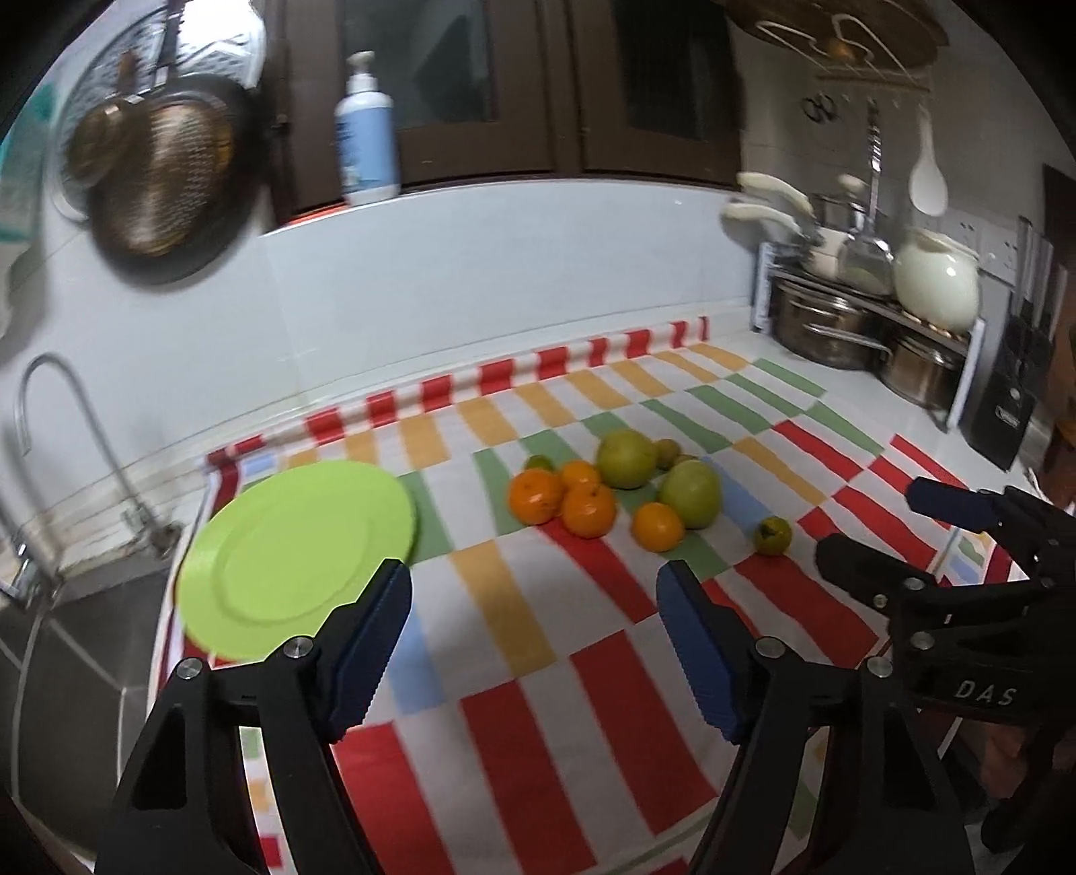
Left or right: which direction should I push the lime-green plate located at column 296, row 545 to close its gap with the photo's centre line?
right
Turning the picture a quarter turn clockwise, is the orange located at column 656, row 527 then below or above the soap bottle located at column 364, row 128?
below
If you rotated the image a full 360 degrees, which side of the orange located at column 656, row 527 would the soap bottle located at column 364, row 128 be on, right or left?
left
Where should a robot be, right or left of the lime-green plate located at column 296, row 545, to push it away from the side edge of the picture it's nearest?
left
